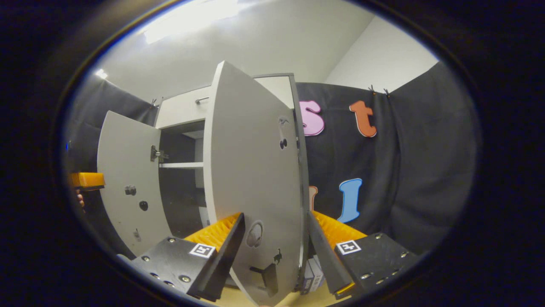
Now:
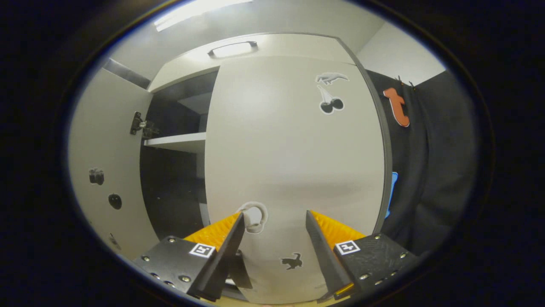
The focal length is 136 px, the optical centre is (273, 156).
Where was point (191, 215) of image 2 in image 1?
[193, 216]
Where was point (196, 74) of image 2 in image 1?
[191, 121]
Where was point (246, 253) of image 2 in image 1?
hidden
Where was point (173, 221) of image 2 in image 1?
[181, 219]
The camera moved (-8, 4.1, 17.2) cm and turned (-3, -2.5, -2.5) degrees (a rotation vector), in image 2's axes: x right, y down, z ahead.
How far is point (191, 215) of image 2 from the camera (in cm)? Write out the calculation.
Match in image 1: (193, 216)
Lens distortion: too large to triangulate
Depth: about 41.3 cm
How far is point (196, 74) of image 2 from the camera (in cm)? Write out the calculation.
Match in image 1: (191, 121)
Lens distortion: too large to triangulate
Depth: about 20.3 cm
